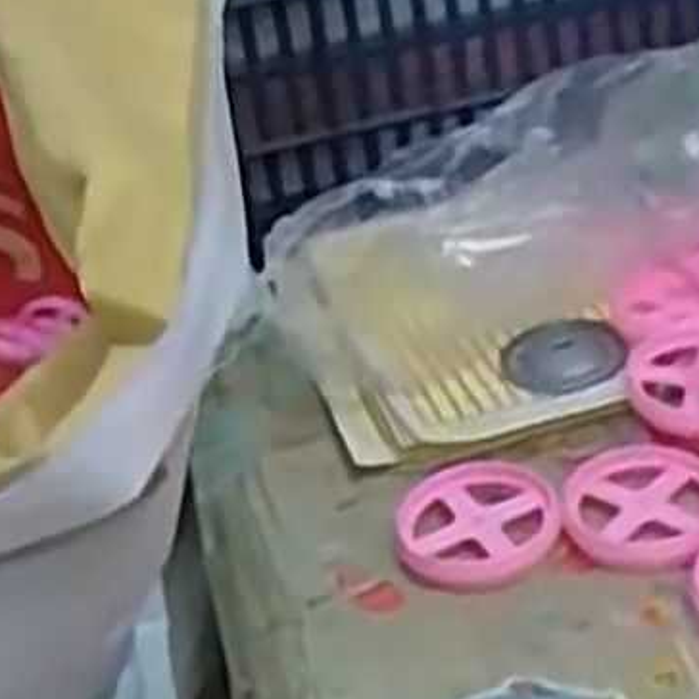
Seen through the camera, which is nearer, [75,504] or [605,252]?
[75,504]

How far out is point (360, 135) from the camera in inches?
54.23

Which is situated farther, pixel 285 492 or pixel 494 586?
pixel 285 492

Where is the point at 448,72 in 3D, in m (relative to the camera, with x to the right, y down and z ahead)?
(0.088, -0.249, 1.366)

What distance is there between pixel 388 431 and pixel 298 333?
0.208 feet

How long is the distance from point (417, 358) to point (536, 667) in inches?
8.52

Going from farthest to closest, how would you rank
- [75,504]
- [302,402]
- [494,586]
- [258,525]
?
[302,402], [258,525], [494,586], [75,504]

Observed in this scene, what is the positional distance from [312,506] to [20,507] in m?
0.236

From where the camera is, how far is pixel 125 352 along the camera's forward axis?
46.4 centimetres

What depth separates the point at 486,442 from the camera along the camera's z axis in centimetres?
67.1

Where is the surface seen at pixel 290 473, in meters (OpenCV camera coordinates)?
(-0.025, 0.054, 0.690)

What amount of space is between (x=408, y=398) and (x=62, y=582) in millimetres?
226

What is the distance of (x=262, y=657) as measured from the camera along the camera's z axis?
0.586 metres

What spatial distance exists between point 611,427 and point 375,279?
0.140 metres

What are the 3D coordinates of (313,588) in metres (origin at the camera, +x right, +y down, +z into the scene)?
(-0.013, 0.092, 0.612)

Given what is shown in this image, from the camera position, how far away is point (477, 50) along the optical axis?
1363 millimetres

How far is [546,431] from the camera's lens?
2.225 ft

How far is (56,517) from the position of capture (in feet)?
1.456

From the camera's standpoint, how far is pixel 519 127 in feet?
2.615

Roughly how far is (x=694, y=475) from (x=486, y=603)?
0.342ft

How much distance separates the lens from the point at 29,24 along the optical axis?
0.582 m

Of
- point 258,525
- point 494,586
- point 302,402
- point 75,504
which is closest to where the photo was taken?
point 75,504
